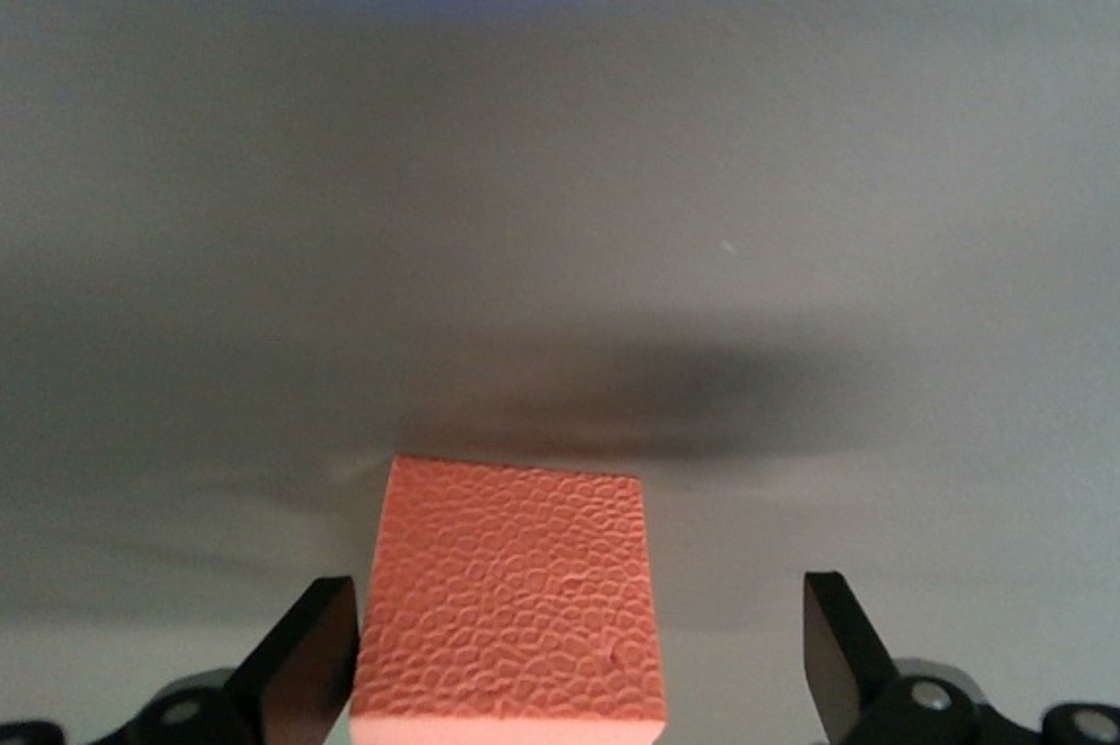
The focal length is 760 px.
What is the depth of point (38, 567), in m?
0.18
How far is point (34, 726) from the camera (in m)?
0.10
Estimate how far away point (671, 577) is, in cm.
20.9
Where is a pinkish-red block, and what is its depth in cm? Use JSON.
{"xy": [512, 665], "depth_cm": 13.6}
